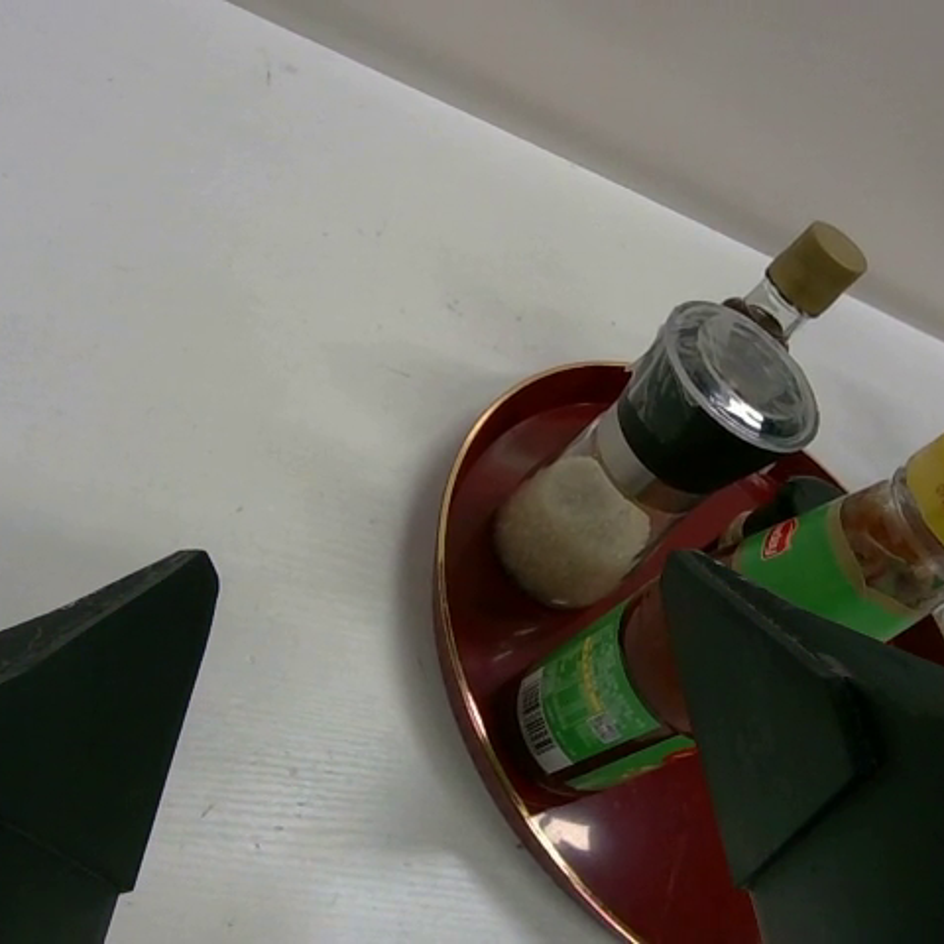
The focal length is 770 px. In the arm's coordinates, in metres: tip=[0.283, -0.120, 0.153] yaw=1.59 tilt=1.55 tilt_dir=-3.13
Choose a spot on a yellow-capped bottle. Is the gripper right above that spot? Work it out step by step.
Yellow-capped bottle: at (789, 579)
Going straight down, the gripper lands at: (251, 774)
Offset right in the picture ≈ 0.093 m
Offset up in the picture ≈ 0.019 m
Picture right, in the arm's axes = (cos(yaw), sin(yaw)) = (cos(1.59), sin(1.59)) = (-0.019, 1.000)
Picture up, in the arm's axes = (-sin(yaw), cos(yaw)) = (-1.000, -0.019)
Move = offset right × picture right + offset up × picture up = 0.093 × (-0.019, 1.000) + 0.019 × (-1.000, -0.019) = (-0.021, 0.093) m
Goal = tip + move = (0.283, -0.120) + (-0.021, 0.093) = (0.262, -0.027) m
Length of the move = √((-0.021)² + 0.093²) = 0.095 m
Lined up (within 0.02 m)? 0.095 ≥ 0.02, so no
